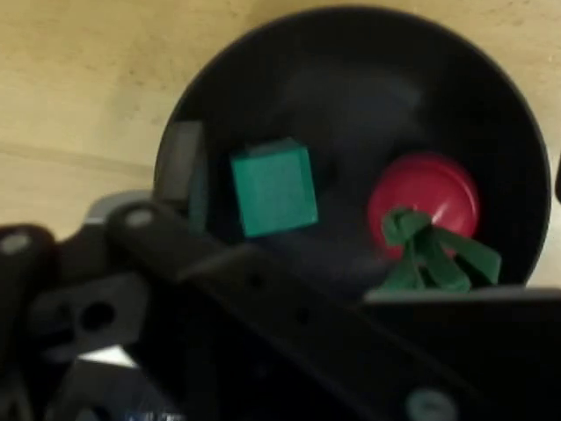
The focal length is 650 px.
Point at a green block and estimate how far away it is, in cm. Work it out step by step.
Location: (277, 190)
Edge pixels: (266, 143), (281, 231)
Apparent size = √((281 − 266)² + (231 − 143)²) = 89 px
Actual size ≈ 4.4 cm
Depth = focal length × actual size / apparent size = 650 × 4.4 / 89 = 32.1 cm
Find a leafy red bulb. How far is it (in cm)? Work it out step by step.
Location: (424, 185)
Edge pixels: (366, 216), (475, 185)
Apparent size = √((475 − 366)² + (216 − 185)²) = 113 px
Actual size ≈ 5.3 cm
Depth = focal length × actual size / apparent size = 650 × 5.3 / 113 = 30.5 cm
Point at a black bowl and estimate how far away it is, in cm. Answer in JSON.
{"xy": [339, 64], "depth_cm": 32.6}
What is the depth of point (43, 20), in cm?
34.1
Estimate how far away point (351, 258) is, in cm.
34.8
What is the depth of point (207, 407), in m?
0.098
